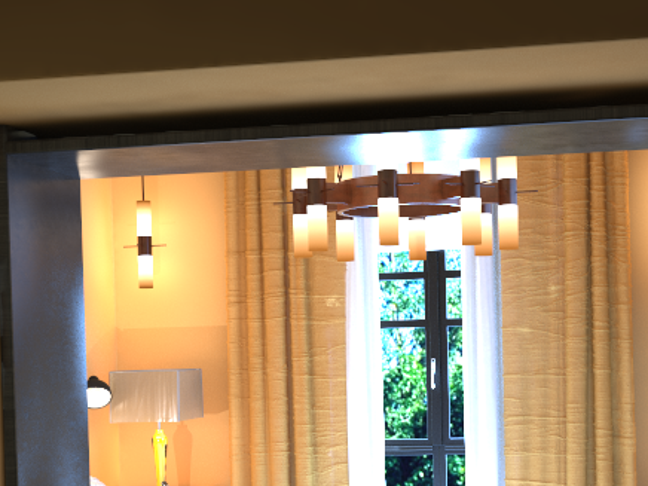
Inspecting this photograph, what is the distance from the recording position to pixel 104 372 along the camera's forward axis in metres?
8.12

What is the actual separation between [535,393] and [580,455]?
451 mm

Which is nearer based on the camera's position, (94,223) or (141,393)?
(141,393)

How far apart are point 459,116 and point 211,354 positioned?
15.5ft

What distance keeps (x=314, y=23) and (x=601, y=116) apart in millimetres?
893

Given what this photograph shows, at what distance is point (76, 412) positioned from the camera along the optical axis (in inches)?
173

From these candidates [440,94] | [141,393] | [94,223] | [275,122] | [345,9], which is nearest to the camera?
[345,9]

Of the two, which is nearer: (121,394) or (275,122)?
(275,122)

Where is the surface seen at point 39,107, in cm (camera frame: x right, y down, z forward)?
(-79, -37, 376)

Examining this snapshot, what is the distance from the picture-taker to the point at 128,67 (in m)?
3.35

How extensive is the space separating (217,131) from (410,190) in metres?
2.09

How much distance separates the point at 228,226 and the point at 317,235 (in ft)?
7.56

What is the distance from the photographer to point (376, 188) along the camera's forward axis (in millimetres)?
5862

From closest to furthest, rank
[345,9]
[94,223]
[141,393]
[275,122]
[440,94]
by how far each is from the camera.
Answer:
[345,9], [440,94], [275,122], [141,393], [94,223]

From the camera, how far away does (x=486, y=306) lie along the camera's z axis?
25.4 feet

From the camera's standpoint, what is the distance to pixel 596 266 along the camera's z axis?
7.58m

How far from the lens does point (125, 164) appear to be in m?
4.24

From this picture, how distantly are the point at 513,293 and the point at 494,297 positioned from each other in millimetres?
120

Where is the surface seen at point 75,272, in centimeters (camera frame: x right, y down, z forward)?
(-83, 10, 446)

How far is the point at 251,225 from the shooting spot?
26.3 feet

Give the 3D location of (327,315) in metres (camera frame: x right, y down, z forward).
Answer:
(0.02, 0.44, 7.93)

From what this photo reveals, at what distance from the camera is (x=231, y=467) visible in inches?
312

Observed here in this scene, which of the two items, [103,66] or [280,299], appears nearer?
[103,66]
